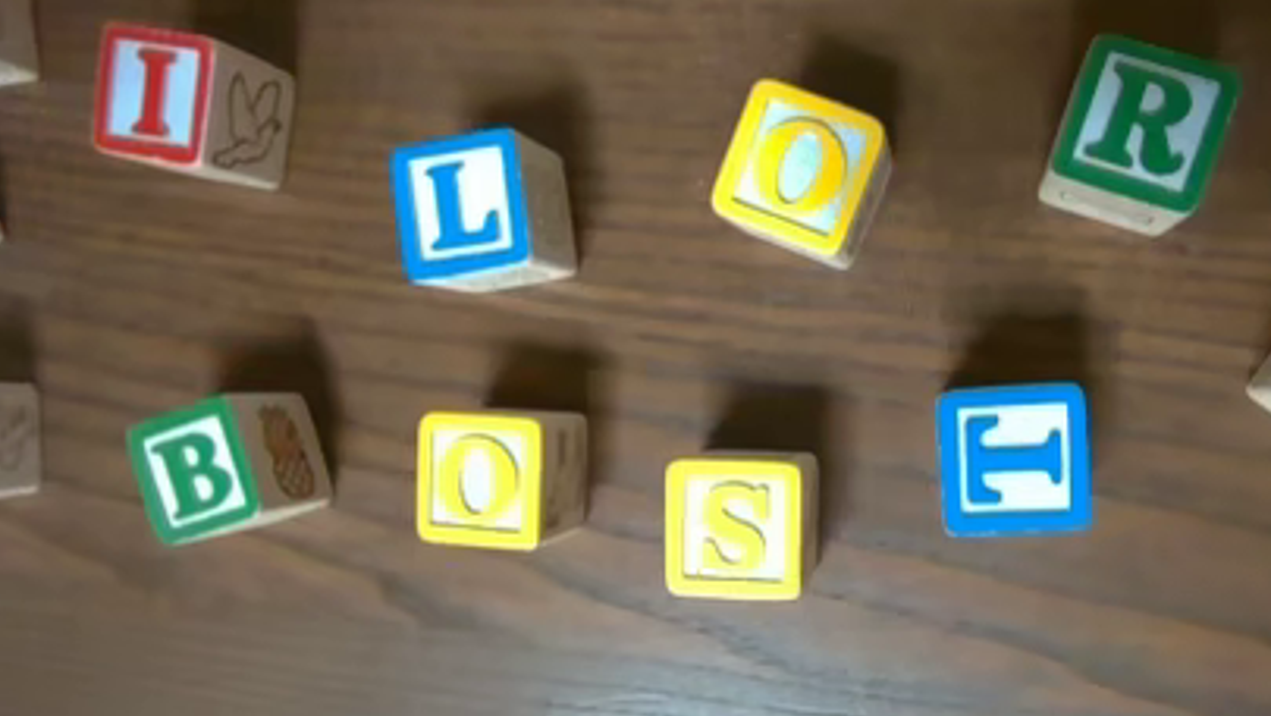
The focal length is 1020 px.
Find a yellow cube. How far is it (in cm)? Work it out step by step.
Position in the image: (808, 164)
Endpoints: (733, 145), (877, 200)
Size in the image = sqrt((877 - 733)^2 + (200 - 145)^2) = 154 px
Real size ≈ 3.2 cm
Depth = focal length * real size / size in the image = 1020 * 3.2 / 154 = 21.2 cm
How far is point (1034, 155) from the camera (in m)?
0.234
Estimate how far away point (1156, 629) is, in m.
0.240
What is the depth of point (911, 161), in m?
0.239
